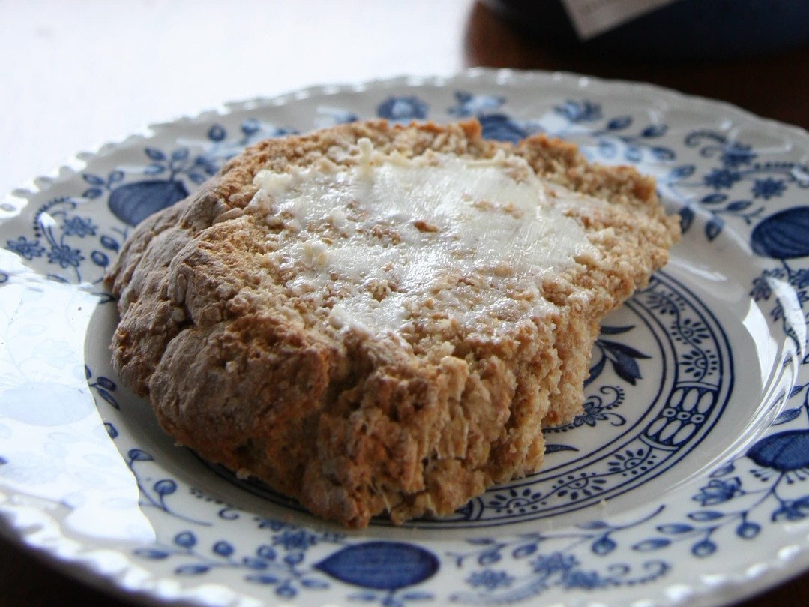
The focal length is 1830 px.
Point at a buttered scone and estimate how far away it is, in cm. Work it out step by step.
Location: (382, 308)
Opposite edges: (116, 363), (674, 241)
Size in pixels = √((674 - 116)² + (363 - 241)²) = 571 px
Physical size ≈ 9.3 cm
Distance = focal length × physical size / size in pixels = 1830 × 9.3 / 571 = 29.8 cm
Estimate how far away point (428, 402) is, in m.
0.277
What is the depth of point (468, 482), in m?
0.286
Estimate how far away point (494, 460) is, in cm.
29.1
